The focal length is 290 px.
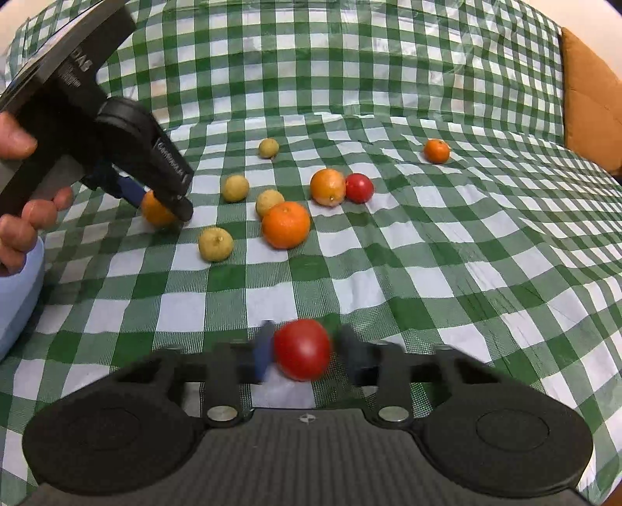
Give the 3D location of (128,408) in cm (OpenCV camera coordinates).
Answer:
(-4.1, 3.4, 5.1)

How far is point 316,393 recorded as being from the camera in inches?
5.28

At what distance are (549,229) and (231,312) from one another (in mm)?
355

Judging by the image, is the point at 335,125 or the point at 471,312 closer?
the point at 471,312

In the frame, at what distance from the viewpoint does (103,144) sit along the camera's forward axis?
11.9 centimetres

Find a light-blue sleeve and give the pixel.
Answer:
(15, 292)

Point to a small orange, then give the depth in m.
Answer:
(436, 151), 0.351 m

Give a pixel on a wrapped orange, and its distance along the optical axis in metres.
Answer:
[327, 187], 0.266 metres

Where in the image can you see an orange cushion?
(591, 97)

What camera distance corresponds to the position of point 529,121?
0.52m

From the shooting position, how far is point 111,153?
0.417ft

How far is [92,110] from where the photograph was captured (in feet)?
0.33

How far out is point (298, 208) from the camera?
0.22 meters

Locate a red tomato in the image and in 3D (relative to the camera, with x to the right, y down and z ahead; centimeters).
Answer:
(302, 349), at (-0.3, 4.0, 12.6)

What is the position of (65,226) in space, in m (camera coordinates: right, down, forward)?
(-0.280, -0.039, 0.247)

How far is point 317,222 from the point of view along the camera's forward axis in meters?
0.25

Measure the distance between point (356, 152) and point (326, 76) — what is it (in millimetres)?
231

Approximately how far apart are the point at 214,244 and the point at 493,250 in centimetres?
23.5

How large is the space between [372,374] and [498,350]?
0.376ft

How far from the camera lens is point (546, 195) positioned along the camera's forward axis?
326 mm

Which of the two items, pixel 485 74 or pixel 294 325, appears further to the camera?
pixel 485 74

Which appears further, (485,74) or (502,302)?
(485,74)
